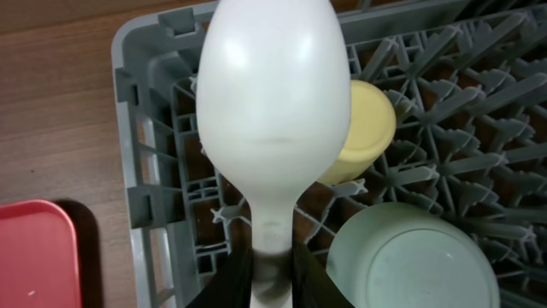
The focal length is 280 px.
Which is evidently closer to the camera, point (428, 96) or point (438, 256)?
point (438, 256)

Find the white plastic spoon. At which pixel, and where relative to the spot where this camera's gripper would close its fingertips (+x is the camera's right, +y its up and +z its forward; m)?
(273, 112), offset (0.001, 0.046, -0.021)

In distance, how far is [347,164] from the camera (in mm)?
187

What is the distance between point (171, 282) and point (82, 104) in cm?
23.6

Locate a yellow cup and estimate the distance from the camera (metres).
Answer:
(373, 128), 0.181 metres

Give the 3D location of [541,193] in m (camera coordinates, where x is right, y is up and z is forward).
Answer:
(0.259, -0.039, 0.263)

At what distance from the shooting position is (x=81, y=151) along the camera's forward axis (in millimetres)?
310

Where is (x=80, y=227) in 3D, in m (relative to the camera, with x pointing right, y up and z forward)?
(-0.203, -0.079, 0.294)

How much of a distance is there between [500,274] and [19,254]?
0.478 metres

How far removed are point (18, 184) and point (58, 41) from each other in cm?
17.6

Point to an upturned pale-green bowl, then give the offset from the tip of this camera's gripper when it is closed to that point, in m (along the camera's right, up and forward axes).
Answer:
(410,257), offset (0.094, -0.036, 0.091)

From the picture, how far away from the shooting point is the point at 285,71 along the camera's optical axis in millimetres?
73

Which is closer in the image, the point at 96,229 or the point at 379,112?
the point at 379,112

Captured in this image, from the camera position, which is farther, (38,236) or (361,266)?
(38,236)

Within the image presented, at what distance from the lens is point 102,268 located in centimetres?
28.5

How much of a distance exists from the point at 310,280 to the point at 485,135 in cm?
31.0

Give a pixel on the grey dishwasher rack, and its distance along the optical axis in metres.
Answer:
[152,172], 0.232 metres

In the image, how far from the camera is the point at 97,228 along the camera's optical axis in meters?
0.293

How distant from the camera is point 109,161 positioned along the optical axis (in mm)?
307

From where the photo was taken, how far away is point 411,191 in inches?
10.72

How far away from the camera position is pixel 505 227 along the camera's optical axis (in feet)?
0.683
